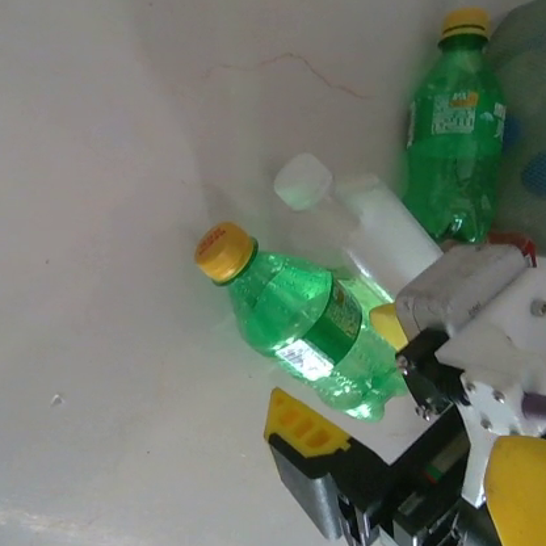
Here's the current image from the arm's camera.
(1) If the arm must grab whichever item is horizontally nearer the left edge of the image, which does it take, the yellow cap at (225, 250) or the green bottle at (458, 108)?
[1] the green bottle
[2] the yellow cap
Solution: 2
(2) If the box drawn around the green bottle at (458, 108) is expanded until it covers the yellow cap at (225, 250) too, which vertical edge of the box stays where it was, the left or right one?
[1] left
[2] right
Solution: 2
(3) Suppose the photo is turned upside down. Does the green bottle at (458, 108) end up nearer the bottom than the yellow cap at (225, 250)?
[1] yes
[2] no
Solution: 1
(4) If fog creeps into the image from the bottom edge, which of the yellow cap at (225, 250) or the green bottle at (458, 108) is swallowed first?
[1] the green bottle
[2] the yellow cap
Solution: 2
